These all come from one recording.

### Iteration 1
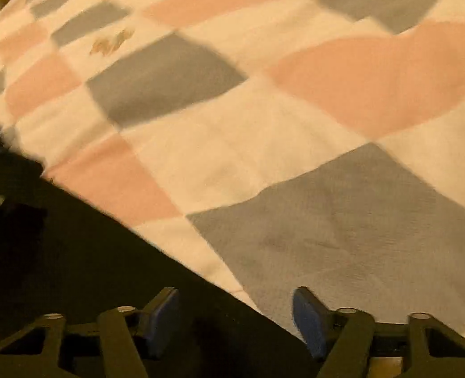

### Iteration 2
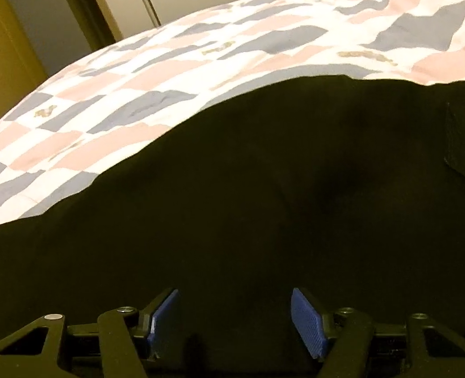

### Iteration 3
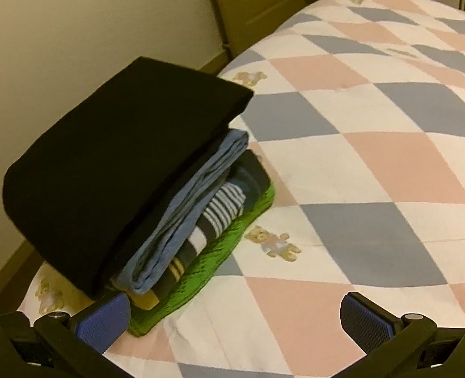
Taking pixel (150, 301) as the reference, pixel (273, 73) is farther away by 30.9 centimetres.
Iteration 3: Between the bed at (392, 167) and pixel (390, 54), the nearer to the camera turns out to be the bed at (392, 167).
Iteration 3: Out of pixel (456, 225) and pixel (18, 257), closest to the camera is pixel (456, 225).
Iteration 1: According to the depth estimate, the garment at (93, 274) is 21.5 centimetres from the camera.
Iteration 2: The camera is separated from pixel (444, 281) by 12.7 centimetres.
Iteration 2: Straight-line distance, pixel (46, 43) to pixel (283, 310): 414.1 centimetres.
